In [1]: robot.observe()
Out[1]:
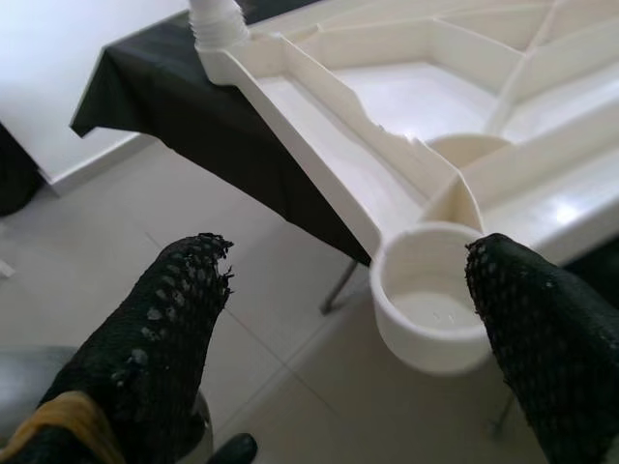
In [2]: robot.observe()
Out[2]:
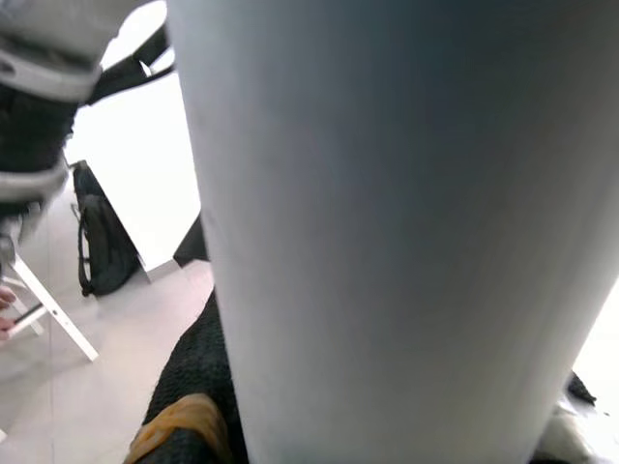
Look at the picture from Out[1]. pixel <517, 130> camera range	26.3 cm
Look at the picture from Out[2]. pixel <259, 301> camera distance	6.5 cm
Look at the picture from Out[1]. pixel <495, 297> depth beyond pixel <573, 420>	2.4 cm
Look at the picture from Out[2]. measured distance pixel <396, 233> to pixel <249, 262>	2.5 cm
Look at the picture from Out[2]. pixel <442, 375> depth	6.3 cm
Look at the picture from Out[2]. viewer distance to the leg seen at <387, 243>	5.4 cm
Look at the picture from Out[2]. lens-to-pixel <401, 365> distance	6.2 cm
